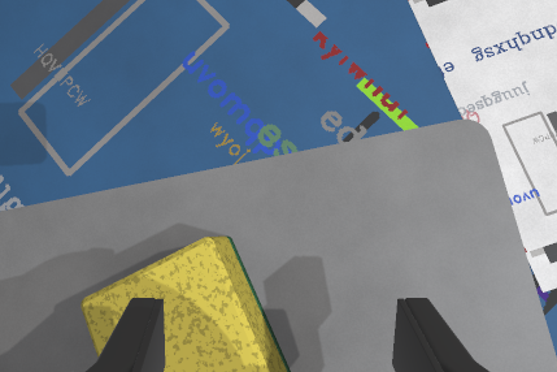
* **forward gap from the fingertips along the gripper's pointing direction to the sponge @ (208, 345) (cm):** 2.4
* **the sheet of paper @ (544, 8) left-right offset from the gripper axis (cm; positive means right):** +12.6
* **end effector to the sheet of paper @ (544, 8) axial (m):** 0.092
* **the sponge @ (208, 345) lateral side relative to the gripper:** left
